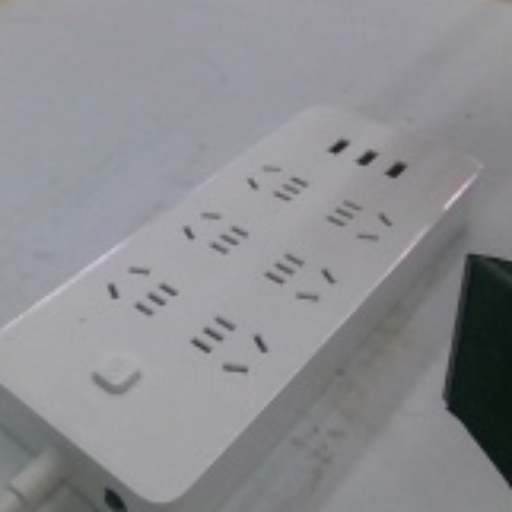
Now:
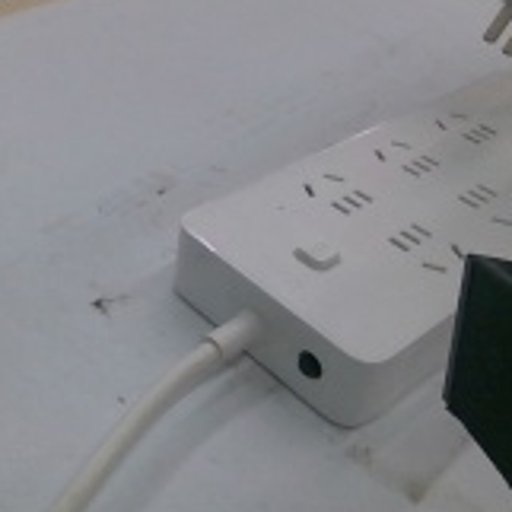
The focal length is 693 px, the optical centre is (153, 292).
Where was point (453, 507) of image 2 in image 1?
out of view
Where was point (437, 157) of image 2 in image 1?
[246, 225]
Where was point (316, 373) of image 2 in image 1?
[121, 508]
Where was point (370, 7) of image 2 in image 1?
[203, 28]
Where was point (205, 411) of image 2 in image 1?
out of view
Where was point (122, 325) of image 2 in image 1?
out of view
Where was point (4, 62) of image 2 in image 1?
out of view
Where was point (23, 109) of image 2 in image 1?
out of view
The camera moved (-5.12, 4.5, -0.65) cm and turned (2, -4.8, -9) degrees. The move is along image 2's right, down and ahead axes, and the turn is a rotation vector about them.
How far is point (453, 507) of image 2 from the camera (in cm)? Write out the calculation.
Match in image 1: out of view, so can't triangulate
Depth by eye ≈ 19.1 cm
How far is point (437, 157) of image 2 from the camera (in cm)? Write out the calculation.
Match in image 1: (246, 225)
Lens distortion: small
Corrected for the turn = (246, 225) rotated by (-2, 4.8, 9) degrees = (313, 269)
Shift in x = 313 - 437 = -124 px
Pixels from centre = 313 - 153 = 160 px
Depth = (focal length * move right - pixels from centre * move ahead) / shift = (693 * (-5.12) - 160 * (-0.65)) / (-124) = (-3548.16 - (-104)) / (-124) = -3444.16 / (-124) = 27.8 cm
